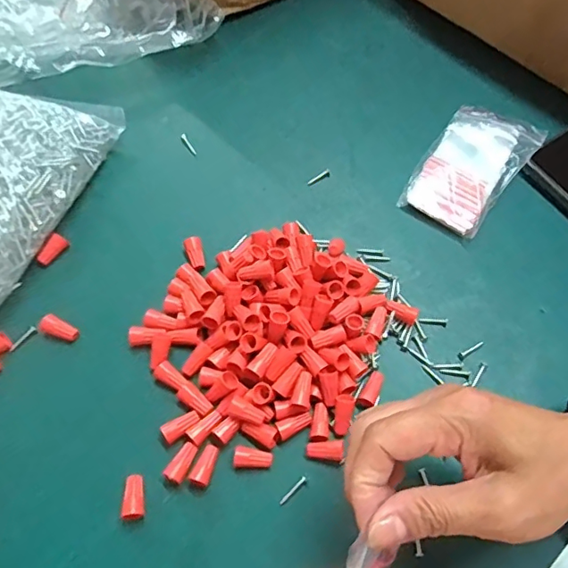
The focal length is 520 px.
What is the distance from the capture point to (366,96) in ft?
1.48

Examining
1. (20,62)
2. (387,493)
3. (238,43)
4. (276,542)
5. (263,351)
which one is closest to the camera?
(387,493)

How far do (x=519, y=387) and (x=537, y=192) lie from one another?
0.535 feet

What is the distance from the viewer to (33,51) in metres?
0.43

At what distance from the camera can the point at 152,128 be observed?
1.460 feet

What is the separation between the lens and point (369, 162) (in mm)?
421

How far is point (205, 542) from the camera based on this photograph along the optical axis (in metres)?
0.30

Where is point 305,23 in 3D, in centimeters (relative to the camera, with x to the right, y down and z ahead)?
(2.3, -24.4, 49.6)

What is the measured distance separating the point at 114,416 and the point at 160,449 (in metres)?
0.04

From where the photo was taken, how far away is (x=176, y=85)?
46.6 centimetres

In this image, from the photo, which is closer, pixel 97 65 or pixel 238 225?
pixel 238 225

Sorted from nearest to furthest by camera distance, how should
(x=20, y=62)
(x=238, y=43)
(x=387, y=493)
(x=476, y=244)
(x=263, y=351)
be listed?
(x=387, y=493)
(x=263, y=351)
(x=476, y=244)
(x=20, y=62)
(x=238, y=43)

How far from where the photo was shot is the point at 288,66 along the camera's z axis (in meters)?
0.47

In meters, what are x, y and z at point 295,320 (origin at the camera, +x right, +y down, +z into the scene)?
(0.008, 0.023, 0.335)

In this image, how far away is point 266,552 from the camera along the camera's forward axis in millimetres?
296

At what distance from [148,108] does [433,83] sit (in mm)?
244

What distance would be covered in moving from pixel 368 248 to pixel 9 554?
283 millimetres

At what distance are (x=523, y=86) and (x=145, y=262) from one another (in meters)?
0.35

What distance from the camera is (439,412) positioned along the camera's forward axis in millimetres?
218

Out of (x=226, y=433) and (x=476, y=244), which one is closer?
(x=226, y=433)

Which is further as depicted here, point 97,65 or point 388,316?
point 97,65

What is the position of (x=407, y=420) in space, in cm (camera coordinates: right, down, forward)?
(5.4, 5.9, 22.2)

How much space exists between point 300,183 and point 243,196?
4.5 cm
